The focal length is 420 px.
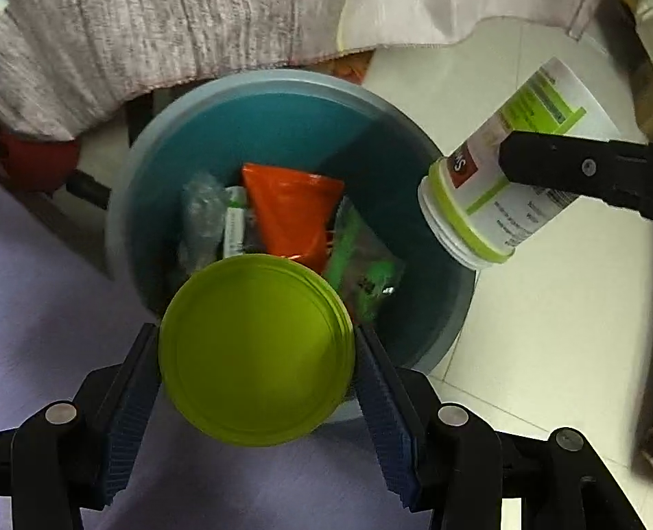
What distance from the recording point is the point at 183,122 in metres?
0.253

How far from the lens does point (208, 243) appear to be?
0.323 m

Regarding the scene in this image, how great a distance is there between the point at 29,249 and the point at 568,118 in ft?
0.731

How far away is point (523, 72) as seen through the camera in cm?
104.6

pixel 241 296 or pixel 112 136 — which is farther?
pixel 112 136

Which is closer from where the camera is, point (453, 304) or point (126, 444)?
point (126, 444)

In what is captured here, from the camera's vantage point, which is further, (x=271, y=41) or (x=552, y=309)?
(x=552, y=309)

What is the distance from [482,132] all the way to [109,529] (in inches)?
8.41

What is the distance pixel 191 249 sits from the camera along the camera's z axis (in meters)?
0.325

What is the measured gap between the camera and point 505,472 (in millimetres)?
69

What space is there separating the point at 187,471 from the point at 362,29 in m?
0.411

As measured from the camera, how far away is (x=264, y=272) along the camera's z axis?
0.407 ft

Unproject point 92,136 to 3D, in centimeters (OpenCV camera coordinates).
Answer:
(-42.5, -23.4, 66.1)

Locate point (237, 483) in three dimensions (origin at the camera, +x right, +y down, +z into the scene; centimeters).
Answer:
(-2.9, 8.2, 13.9)

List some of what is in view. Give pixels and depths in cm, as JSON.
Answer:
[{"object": "orange wrapper", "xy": [292, 214], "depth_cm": 31.4}, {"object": "lime green lid", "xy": [254, 349], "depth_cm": 11.7}, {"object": "teal trash bin", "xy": [411, 334], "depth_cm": 28.2}]

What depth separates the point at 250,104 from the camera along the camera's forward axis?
28.2 cm

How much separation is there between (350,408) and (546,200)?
13.9 cm

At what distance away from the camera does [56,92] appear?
1.154 ft
